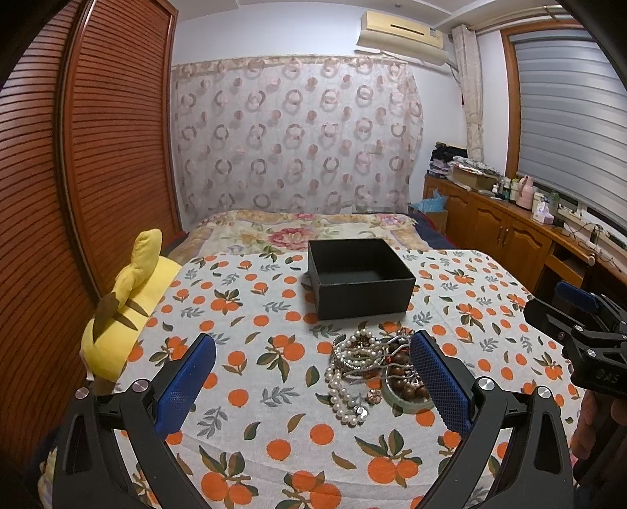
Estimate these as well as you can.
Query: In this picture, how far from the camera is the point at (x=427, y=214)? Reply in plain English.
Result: It's about 1.80 metres away.
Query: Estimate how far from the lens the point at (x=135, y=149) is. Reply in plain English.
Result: It's about 0.72 metres away.
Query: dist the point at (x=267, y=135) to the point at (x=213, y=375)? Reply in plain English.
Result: Looks like 2.07 metres.
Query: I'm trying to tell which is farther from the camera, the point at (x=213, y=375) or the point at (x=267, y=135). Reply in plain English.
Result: The point at (x=267, y=135).
